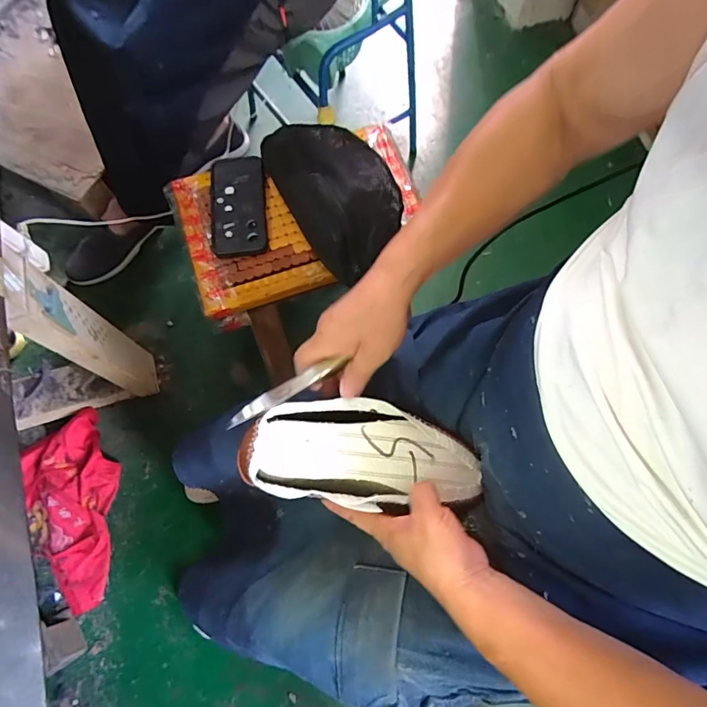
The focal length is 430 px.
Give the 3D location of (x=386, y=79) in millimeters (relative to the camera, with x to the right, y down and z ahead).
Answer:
(106, -841, 1433)

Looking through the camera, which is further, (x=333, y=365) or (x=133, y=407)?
(x=133, y=407)

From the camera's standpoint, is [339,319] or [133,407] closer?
[339,319]

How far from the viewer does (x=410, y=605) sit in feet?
1.297

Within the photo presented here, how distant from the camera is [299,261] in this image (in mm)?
646

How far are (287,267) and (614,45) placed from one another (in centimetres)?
44.1

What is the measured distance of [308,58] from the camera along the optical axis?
3.527 feet

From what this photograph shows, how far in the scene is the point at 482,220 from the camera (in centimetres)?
39.2

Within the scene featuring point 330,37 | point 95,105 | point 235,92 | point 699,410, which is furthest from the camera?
point 330,37

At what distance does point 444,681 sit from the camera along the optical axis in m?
0.388

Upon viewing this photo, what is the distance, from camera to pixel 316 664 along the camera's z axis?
0.405 m

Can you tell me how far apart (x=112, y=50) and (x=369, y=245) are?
21.95 inches

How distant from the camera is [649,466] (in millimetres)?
250

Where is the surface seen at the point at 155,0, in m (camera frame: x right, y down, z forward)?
(-0.306, -0.545, 0.740)

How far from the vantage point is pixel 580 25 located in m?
1.474

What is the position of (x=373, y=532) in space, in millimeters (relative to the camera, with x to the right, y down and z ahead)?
(20, 168, 390)

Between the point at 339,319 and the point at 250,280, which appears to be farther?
the point at 250,280

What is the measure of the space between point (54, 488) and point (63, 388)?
0.221 m

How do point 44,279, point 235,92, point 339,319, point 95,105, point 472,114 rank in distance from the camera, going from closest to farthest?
point 339,319
point 44,279
point 95,105
point 235,92
point 472,114

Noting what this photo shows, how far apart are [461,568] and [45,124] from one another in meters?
1.577

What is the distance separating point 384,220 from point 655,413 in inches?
17.50

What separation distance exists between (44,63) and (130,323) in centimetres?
89.0

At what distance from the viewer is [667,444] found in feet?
0.786
